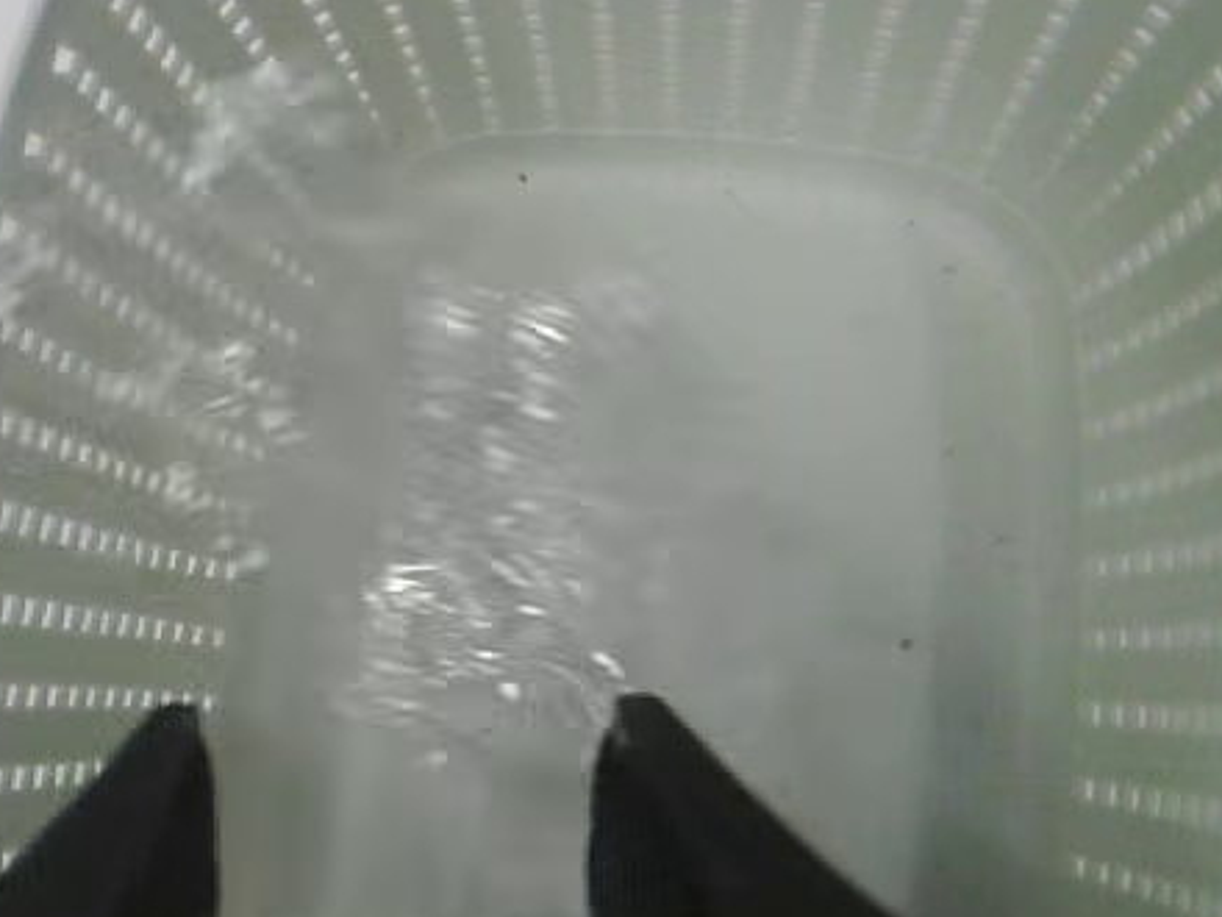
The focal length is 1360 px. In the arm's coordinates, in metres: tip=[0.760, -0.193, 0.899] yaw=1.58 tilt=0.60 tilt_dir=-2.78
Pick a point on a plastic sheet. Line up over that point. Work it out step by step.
Plastic sheet: pixel (470, 559)
Where the gripper would land: (532, 690)
Error right in the image ≈ -0.010 m
Error up in the image ≈ 0.022 m
Image right, in the arm's axes = (cos(yaw), sin(yaw)) = (cos(1.58), sin(1.58)) = (-0.009, 1.000)
Image up, in the arm's axes = (-sin(yaw), cos(yaw)) = (-1.000, -0.009)
Move = error right · image right + error up · image up = -0.010 · (-0.009, 1.000) + 0.022 · (-1.000, -0.009) = (-0.022, -0.010) m
Target = tip + move = (0.760, -0.193) + (-0.022, -0.010) = (0.738, -0.203) m
Length of the move = √((-0.022)² + (-0.010)²) = 0.024 m
Lined up already (within 0.02 m)? 0.024 ≥ 0.02, so no
